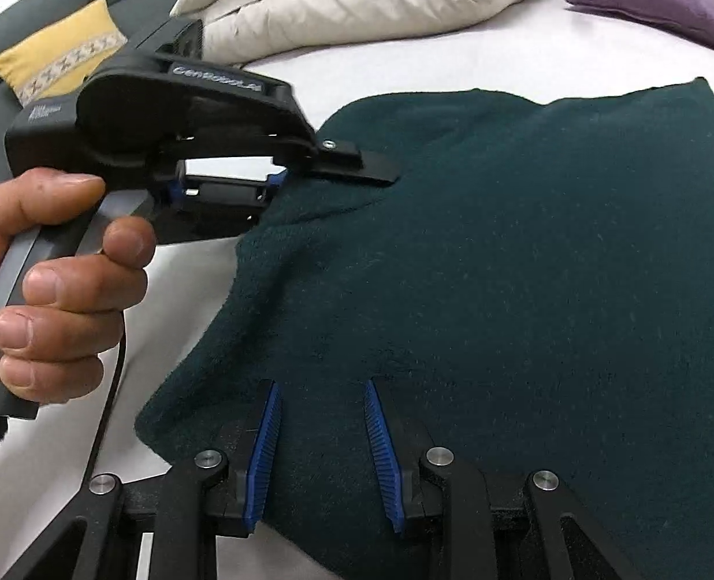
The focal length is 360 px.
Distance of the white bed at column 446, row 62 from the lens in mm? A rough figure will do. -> 242 millimeters
